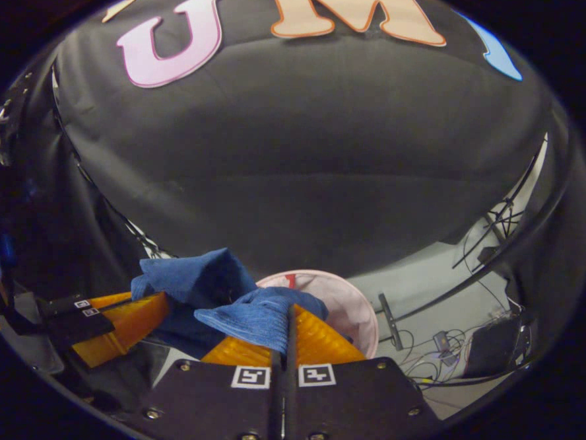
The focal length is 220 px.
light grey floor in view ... Yes
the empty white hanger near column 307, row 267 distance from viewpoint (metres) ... Empty white hanger not visible
